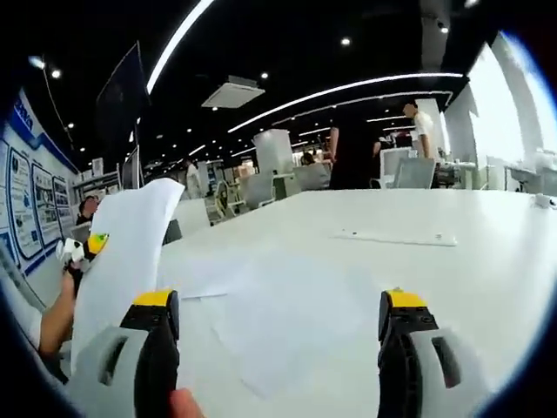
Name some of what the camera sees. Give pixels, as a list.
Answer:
- held paper [130,244]
- table [452,261]

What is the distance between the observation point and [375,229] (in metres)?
0.387

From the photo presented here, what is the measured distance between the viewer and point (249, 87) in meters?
2.710

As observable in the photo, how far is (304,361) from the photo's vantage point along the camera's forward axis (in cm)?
12.6

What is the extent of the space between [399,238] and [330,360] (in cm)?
29.3

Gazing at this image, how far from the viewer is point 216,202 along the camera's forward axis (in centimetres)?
253.6

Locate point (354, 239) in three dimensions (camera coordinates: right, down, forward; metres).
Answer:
(0.162, 0.059, 0.366)

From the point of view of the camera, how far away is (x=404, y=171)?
100.8cm

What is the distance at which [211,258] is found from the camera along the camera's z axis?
0.392 metres

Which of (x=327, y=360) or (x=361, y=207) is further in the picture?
(x=361, y=207)

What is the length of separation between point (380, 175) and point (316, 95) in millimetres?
2964

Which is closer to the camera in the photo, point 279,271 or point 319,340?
point 319,340

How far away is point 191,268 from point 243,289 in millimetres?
159

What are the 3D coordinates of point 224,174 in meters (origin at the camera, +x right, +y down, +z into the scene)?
(-1.522, -1.024, 4.868)

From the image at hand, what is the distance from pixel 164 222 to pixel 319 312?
25.9cm

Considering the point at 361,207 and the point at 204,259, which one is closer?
the point at 204,259

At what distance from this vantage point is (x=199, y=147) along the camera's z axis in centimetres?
494.3

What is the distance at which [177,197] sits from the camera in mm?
293
